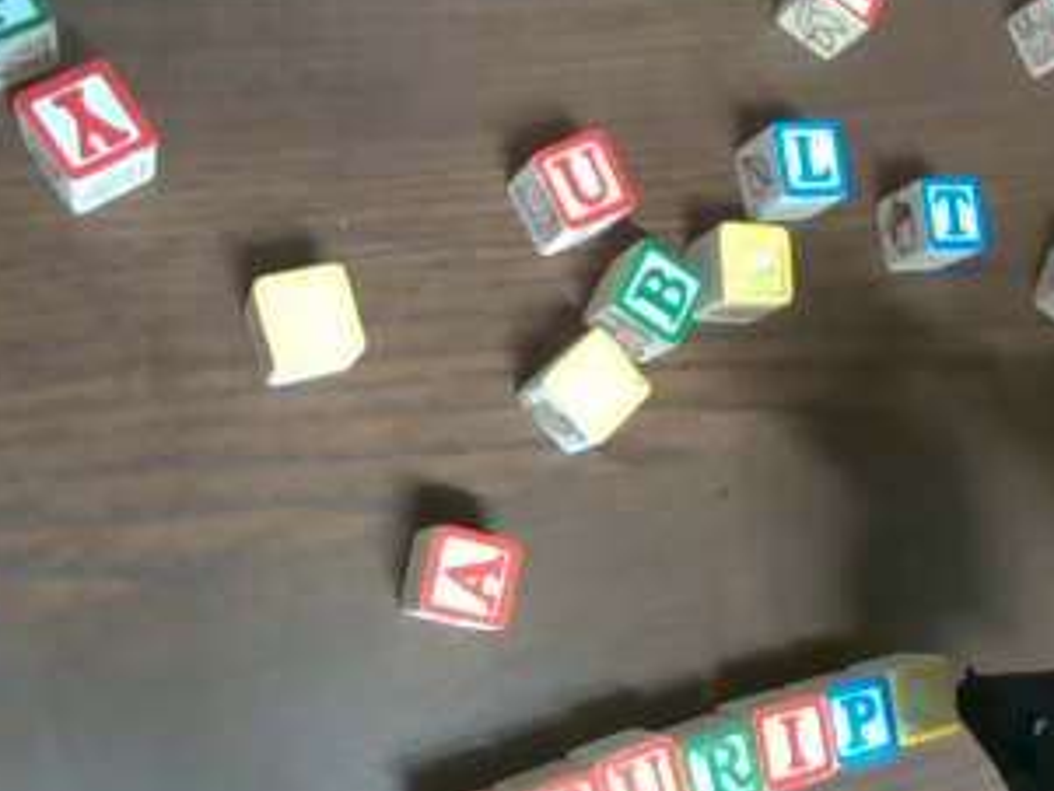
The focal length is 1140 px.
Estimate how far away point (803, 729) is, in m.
0.42
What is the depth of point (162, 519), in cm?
37.1
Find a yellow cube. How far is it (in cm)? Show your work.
Location: (302, 316)
Opposite edges: (292, 270), (318, 375)
Apparent span = sqrt((318 - 292)^2 + (375 - 270)^2) = 108 px
Physical span: about 3.4 cm
Distance from the camera = focal length * physical span / apparent span = 1140 * 3.4 / 108 = 35.9 cm
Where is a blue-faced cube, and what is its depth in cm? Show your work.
Location: (933, 222)
Opposite edges: (879, 230), (990, 214)
Apparent span = sqrt((990 - 879)^2 + (230 - 214)^2) = 112 px
Physical span: about 4.5 cm
Distance from the camera = focal length * physical span / apparent span = 1140 * 4.5 / 112 = 45.8 cm
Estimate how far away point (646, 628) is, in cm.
43.3
